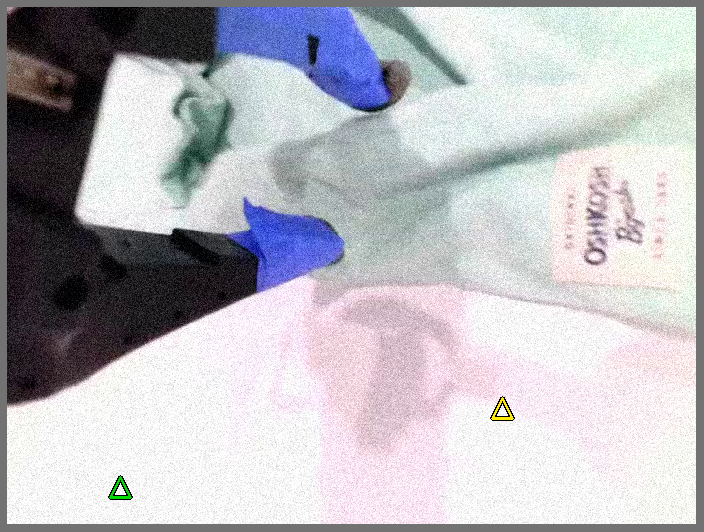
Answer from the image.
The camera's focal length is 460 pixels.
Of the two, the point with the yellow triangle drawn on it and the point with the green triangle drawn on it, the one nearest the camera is the point with the yellow triangle drawn on it.
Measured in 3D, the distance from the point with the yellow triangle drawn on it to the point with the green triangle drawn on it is 20.6 cm.
